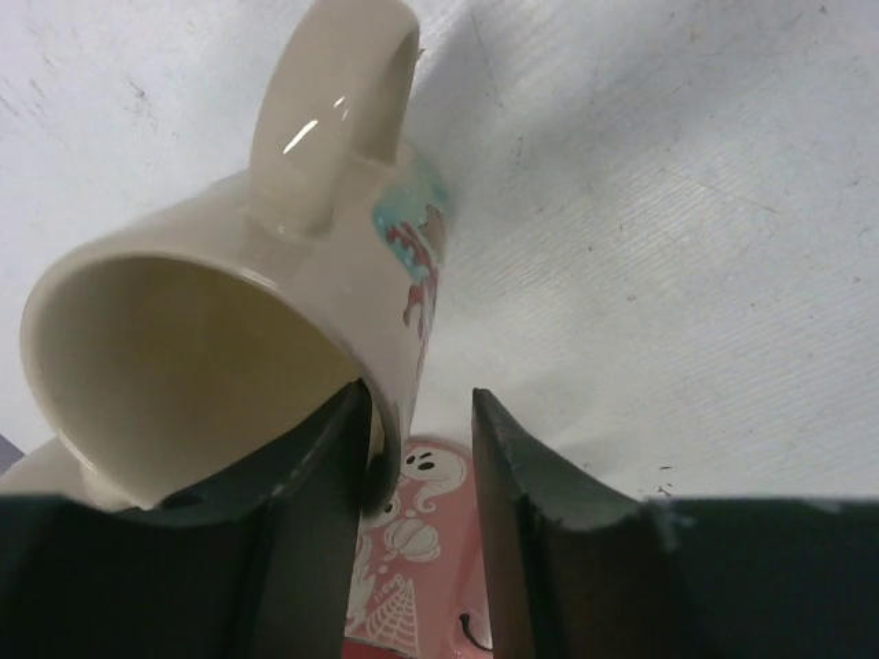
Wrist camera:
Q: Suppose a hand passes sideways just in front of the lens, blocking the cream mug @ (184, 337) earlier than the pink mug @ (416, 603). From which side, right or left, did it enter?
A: left
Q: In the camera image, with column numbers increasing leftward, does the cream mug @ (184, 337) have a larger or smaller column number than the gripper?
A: larger
